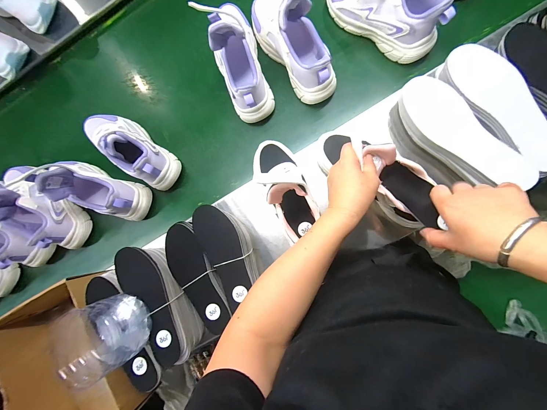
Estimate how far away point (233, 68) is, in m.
0.406
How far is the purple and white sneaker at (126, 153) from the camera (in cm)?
48.3
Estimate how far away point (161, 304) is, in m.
0.387
